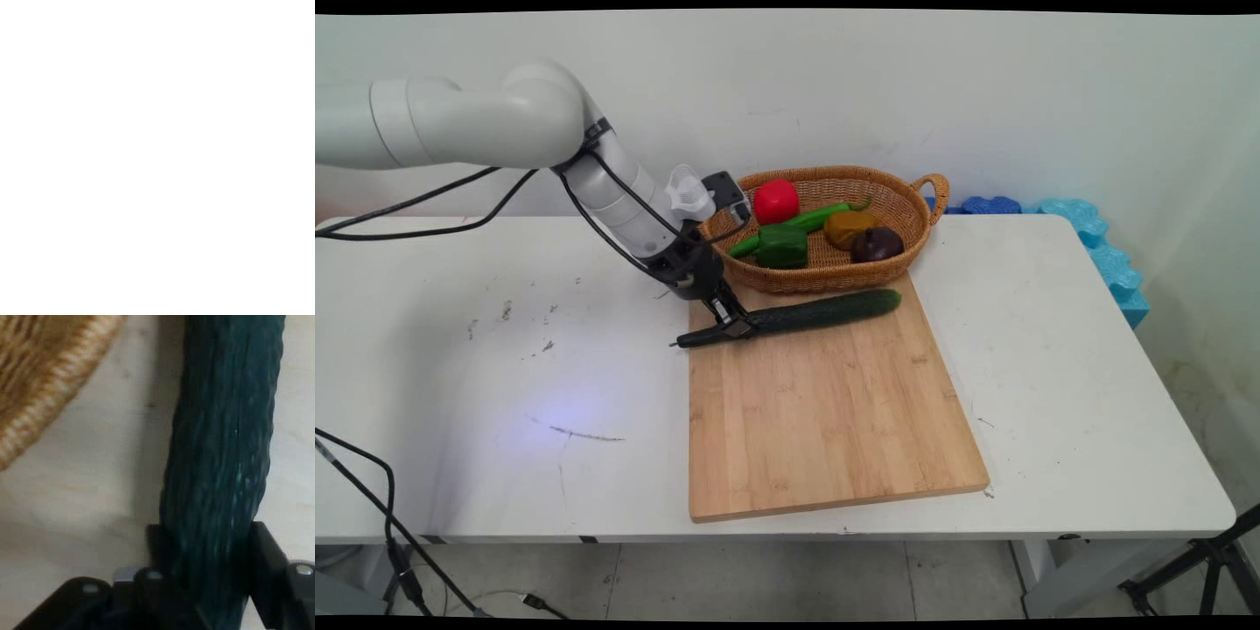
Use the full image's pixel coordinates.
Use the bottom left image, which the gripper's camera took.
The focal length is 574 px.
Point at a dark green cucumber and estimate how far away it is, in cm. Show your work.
Position in the image: (227, 405)
Edges: (170, 442), (269, 454)
Apparent size = √((269 - 170)² + (454 - 442)²) = 100 px
True size ≈ 3.2 cm
Distance from the camera = focal length · true size / apparent size = 574 · 3.2 / 100 = 18.4 cm
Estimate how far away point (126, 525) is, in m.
0.219
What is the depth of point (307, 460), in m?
0.227
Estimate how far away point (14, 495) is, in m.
0.218
